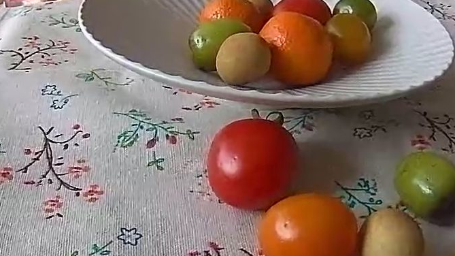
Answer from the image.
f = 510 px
**Trimming one side off the image so that the green fruit at <429, 183> stays in, which side goes, the right or left?**
left

**If the red tomato at <251, 161> is to end up where the green fruit at <429, 183> is now, must it go left or right in the camera view?**
right

